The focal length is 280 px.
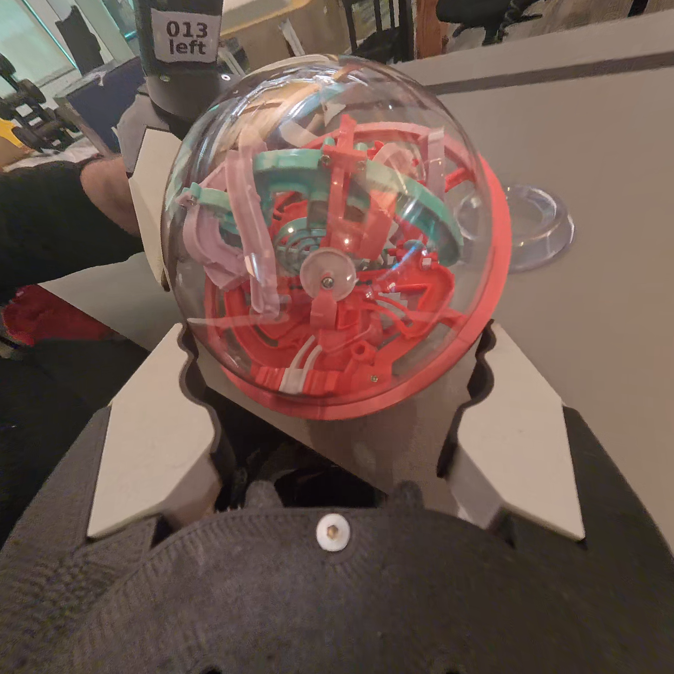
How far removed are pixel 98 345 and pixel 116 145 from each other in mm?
510

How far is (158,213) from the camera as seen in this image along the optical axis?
14.4cm

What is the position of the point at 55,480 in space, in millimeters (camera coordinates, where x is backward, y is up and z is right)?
(-61, -31, -60)

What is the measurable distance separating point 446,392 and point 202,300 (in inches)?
6.52

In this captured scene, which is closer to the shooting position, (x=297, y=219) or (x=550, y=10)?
(x=297, y=219)

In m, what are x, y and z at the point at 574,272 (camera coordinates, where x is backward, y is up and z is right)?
(-0.222, 0.051, 0.186)

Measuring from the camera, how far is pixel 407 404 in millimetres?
201

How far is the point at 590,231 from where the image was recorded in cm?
23.9

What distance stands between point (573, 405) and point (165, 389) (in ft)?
0.709

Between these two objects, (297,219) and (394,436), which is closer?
(297,219)

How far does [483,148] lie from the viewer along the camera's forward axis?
0.349 metres

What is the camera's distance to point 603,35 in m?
0.422

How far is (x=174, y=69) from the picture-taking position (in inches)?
7.36

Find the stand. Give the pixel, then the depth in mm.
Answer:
[540,233], 227 mm

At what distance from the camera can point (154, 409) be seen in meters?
0.077

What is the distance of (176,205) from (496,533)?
0.462 feet

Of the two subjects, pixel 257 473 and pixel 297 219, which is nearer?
pixel 297 219

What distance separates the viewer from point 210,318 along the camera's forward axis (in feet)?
0.366
